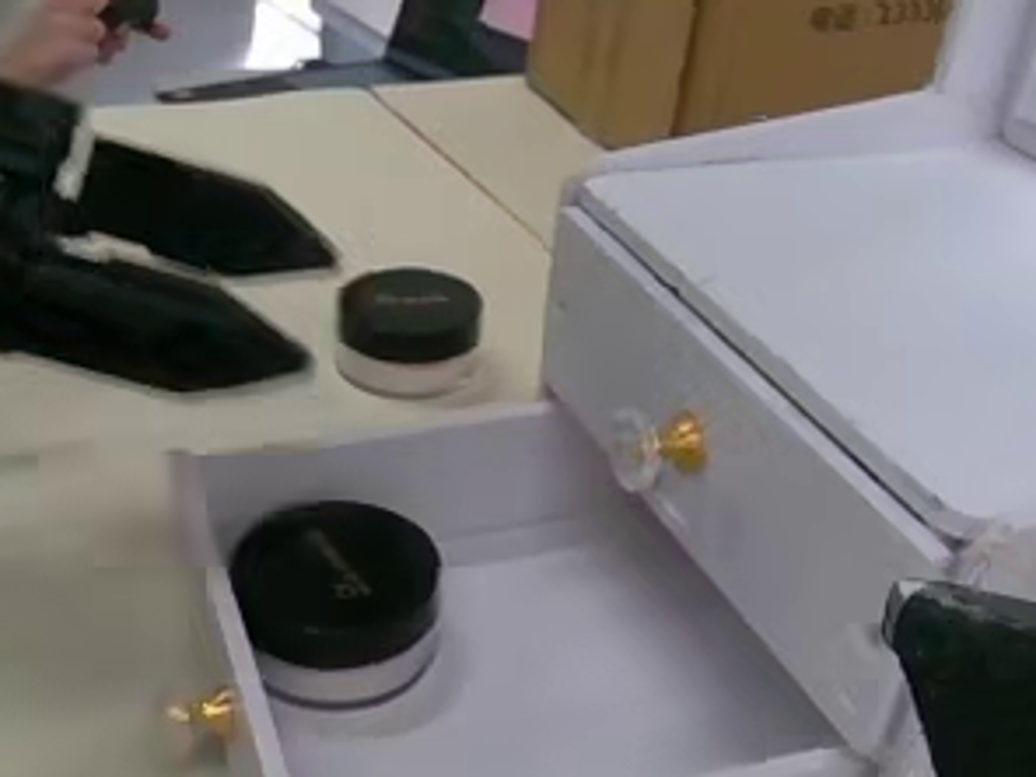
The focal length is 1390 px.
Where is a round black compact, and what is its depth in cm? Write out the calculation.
Pixel: (337, 582)
Edges: (336, 502), (336, 708)
Span in pixels = 708 - 502 = 206 px
True span ≈ 5.3 cm
Distance from the camera = focal length × true span / span in pixels = 1390 × 5.3 / 206 = 35.8 cm
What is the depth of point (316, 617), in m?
0.32
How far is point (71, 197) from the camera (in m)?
0.35
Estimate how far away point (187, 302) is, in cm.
30.5
